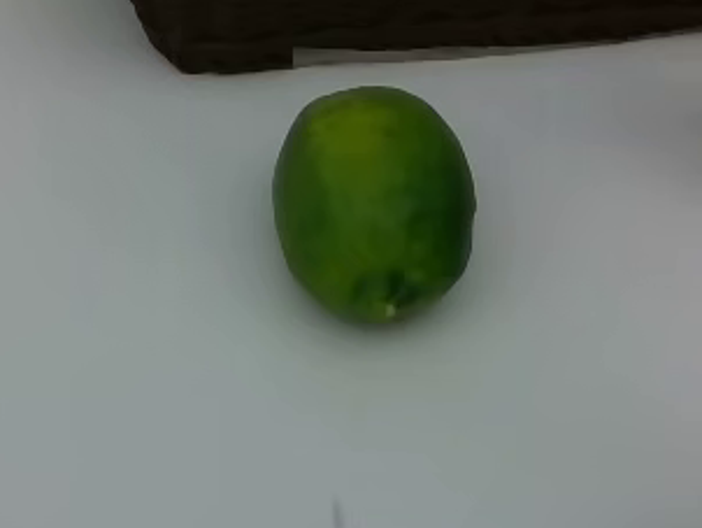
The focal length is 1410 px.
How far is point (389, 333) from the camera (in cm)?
45.1
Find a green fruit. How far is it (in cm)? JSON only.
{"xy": [375, 205], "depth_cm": 41.9}
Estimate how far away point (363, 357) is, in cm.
44.5
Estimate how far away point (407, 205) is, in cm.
41.9
